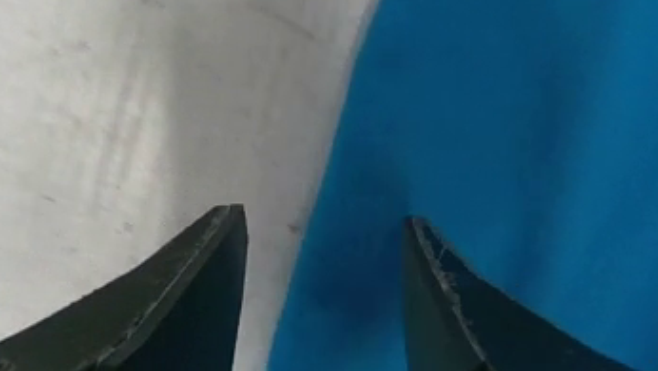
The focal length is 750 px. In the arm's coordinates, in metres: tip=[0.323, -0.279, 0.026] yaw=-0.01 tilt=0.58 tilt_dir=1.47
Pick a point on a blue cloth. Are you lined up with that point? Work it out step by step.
Blue cloth: pixel (655, 73)
Where the gripper would land: (318, 203)
Gap right in the image ≈ 0.070 m
Gap up in the image ≈ 0.029 m
Image right, in the arm's axes = (cos(yaw), sin(yaw)) = (cos(-0.01), sin(-0.01)) = (1.000, -0.010)
Image up, in the arm's axes = (-sin(yaw), cos(yaw)) = (0.010, 1.000)
Move = gap right × image right + gap up × image up = 0.070 × (1.000, -0.010) + 0.029 × (0.010, 1.000) = (0.070, 0.028) m
Target = tip + move = (0.323, -0.279) + (0.070, 0.028) = (0.393, -0.251) m
Length of the move = √(0.070² + 0.028²) = 0.075 m
Lined up (within 0.02 m)? 0.075 ≥ 0.02, so no
